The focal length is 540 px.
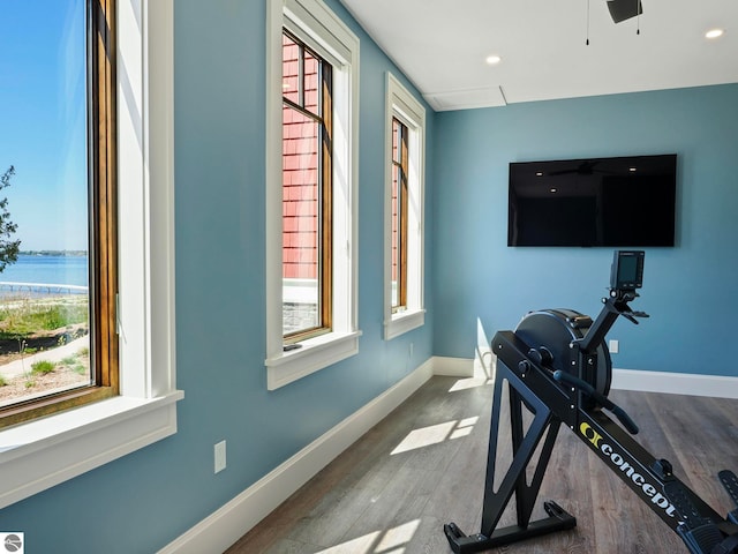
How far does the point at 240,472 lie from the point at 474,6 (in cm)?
288

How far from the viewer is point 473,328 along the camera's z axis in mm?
5445

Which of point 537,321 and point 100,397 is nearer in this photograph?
point 100,397

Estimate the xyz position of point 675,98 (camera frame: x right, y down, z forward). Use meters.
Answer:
(2.73, -1.59, 4.77)

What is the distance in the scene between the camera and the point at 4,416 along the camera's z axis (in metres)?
1.44

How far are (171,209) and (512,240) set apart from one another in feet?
13.0

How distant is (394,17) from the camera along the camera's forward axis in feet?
11.1

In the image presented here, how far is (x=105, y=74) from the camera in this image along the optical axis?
1.76 metres

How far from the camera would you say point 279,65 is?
253 cm

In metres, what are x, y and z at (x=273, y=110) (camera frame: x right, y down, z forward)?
(-0.44, -0.77, 2.47)

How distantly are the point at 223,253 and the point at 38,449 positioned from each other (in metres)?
0.99

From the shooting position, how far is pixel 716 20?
11.0ft

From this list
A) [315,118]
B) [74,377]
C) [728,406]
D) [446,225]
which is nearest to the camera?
[74,377]

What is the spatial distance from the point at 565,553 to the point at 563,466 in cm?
98

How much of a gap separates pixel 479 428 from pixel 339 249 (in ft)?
5.34

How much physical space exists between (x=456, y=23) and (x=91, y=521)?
3.31 m

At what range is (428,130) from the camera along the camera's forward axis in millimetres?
5234

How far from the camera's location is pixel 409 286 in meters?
5.10

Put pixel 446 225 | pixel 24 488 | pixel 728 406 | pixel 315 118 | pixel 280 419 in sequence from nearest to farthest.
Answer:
1. pixel 24 488
2. pixel 280 419
3. pixel 315 118
4. pixel 728 406
5. pixel 446 225

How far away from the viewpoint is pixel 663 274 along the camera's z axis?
484cm

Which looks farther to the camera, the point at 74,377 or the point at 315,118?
the point at 315,118

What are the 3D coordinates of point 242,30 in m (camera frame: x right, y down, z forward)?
(-0.53, -1.04, 2.27)
